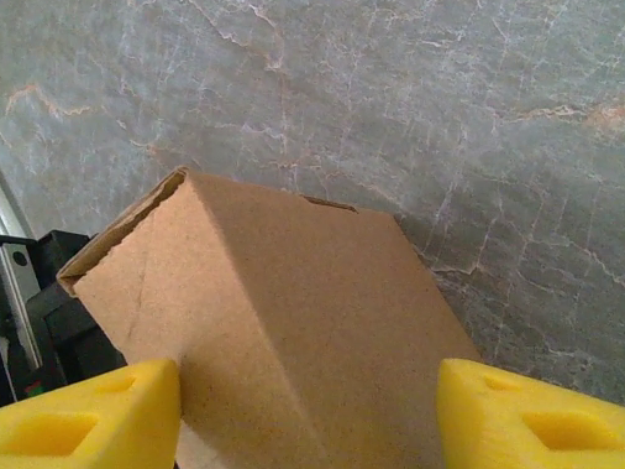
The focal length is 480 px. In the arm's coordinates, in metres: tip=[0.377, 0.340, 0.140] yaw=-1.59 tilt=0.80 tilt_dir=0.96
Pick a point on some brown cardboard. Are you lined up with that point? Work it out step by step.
Brown cardboard: pixel (300, 316)
Spot straight below the gripper: (309, 382)
Error right in the image ≈ -0.003 m
Error up in the image ≈ 0.012 m
Image right, in the arm's axes = (cos(yaw), sin(yaw)) = (cos(-1.59), sin(-1.59)) = (-0.019, -1.000)
Image up, in the arm's axes = (-sin(yaw), cos(yaw)) = (1.000, -0.019)
Move = error right × image right + error up × image up = -0.003 × (-0.019, -1.000) + 0.012 × (1.000, -0.019) = (0.012, 0.003) m
Target = tip + move = (0.377, 0.340) + (0.012, 0.003) = (0.389, 0.343) m
Distance to move = √(0.012² + 0.003²) = 0.012 m
Lined up (within 0.02 m)? 0.012 < 0.02, so yes
